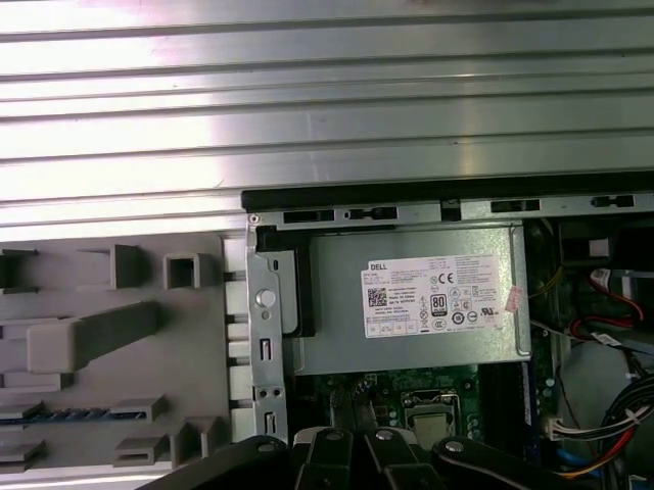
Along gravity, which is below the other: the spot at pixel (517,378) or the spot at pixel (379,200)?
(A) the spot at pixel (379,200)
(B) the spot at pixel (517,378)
(B) the spot at pixel (517,378)
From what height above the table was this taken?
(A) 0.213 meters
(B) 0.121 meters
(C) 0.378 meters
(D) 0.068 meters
(C) 0.378 meters
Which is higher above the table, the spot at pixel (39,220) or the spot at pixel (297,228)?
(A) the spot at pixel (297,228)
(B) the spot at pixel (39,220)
(A) the spot at pixel (297,228)
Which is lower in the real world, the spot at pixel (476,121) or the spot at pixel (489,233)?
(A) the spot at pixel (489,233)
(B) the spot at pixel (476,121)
(B) the spot at pixel (476,121)
